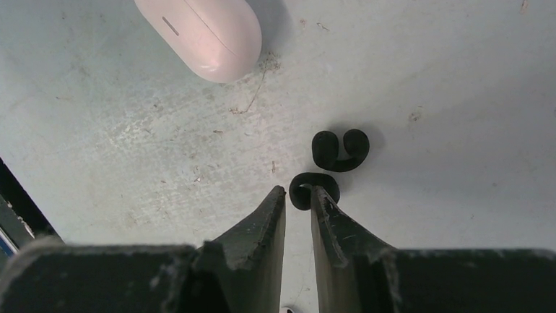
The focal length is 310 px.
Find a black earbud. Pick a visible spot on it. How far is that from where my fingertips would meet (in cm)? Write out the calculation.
Where the fingertips would meet: at (297, 191), depth ≈ 14.9 cm
Black earbud: at (324, 145), depth ≈ 14.3 cm
Forward = object depth - fingertip depth = 14.3 - 14.9 = -0.6 cm
Right of the fingertips ≈ 1.3 cm
Down from the fingertips ≈ -2.2 cm
Distance = √(forward² + right² + down²) = √((-0.6)² + 1.3² + (-2.2)²) = 2.6 cm
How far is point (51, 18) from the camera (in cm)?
18.0
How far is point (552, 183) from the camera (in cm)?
12.9
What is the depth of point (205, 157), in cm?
18.5
